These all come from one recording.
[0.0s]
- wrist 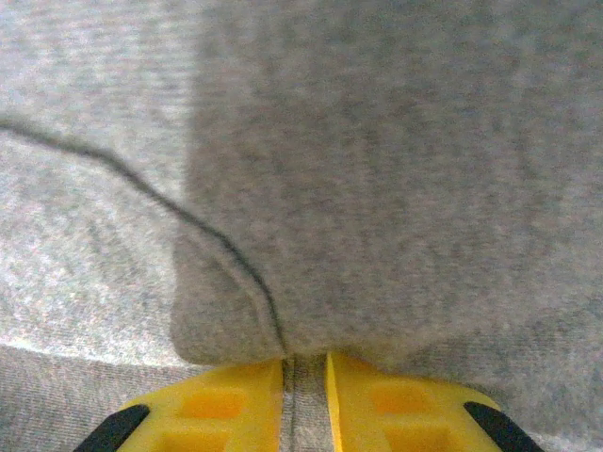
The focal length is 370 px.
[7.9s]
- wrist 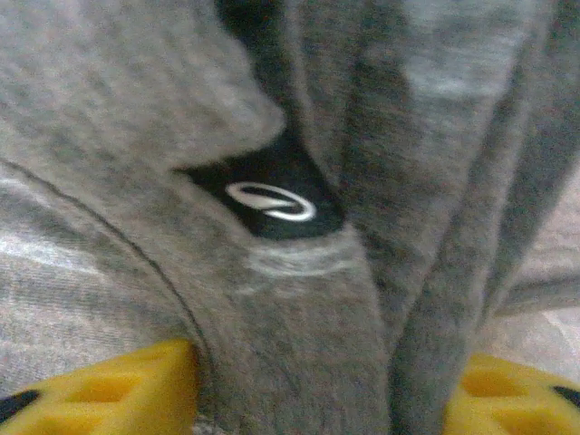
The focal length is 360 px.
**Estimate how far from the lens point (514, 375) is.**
6.7 centimeters

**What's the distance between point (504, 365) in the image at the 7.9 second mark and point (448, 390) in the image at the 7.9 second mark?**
1.7 centimeters

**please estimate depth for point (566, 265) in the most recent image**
7.5 centimeters

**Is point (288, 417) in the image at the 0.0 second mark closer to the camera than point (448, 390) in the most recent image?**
no

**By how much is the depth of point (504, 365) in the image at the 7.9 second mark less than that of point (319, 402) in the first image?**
2.4 centimeters

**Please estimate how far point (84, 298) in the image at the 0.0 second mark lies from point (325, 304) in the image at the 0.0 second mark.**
5.6 centimeters

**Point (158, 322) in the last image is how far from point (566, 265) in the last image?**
9.4 centimeters

